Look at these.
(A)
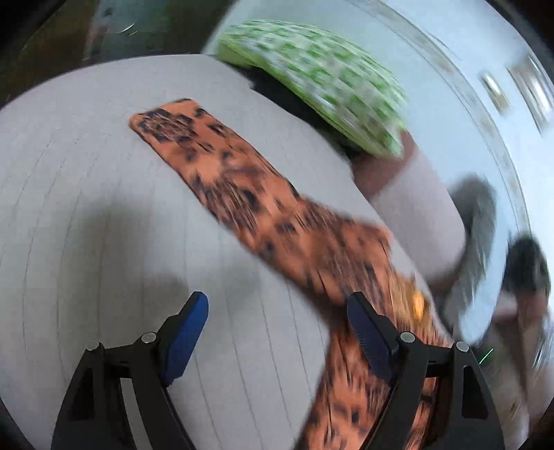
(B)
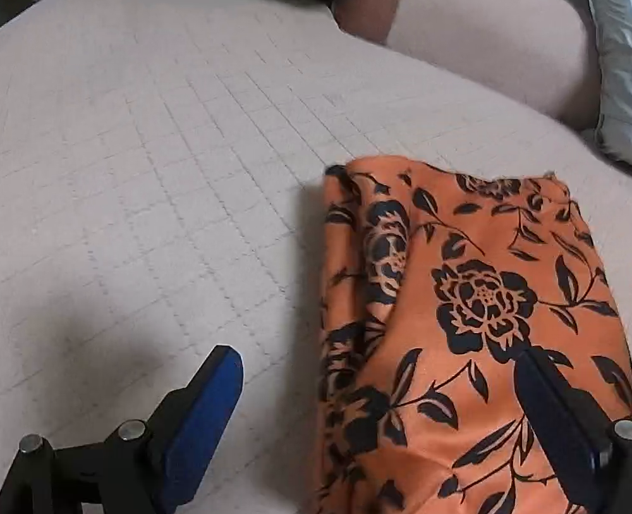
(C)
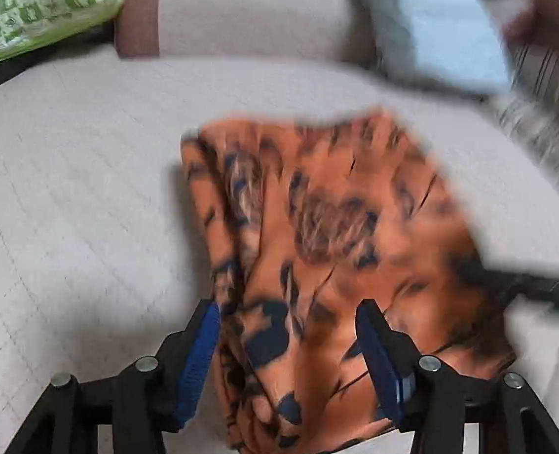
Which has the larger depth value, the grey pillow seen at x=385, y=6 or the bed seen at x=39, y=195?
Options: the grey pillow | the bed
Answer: the grey pillow
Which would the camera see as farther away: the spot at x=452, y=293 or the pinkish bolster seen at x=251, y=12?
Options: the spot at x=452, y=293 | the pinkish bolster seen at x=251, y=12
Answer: the pinkish bolster seen at x=251, y=12
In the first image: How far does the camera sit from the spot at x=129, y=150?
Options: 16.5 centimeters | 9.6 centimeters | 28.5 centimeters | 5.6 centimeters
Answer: 16.5 centimeters
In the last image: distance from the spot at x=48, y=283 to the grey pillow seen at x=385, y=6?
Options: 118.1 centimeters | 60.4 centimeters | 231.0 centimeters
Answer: 60.4 centimeters
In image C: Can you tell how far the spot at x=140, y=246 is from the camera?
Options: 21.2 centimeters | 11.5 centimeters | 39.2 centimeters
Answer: 21.2 centimeters
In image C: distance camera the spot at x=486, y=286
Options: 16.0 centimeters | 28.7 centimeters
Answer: 16.0 centimeters
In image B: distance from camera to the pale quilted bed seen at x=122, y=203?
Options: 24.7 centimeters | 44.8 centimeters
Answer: 24.7 centimeters
